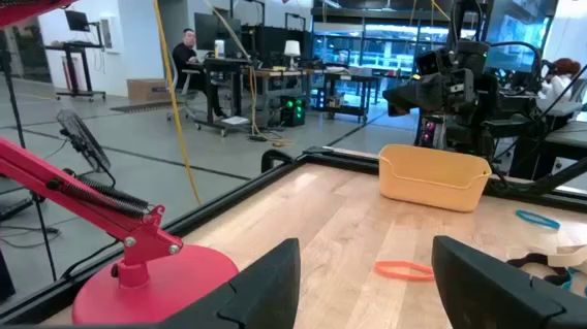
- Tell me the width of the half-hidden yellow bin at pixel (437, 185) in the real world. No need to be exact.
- 7 in
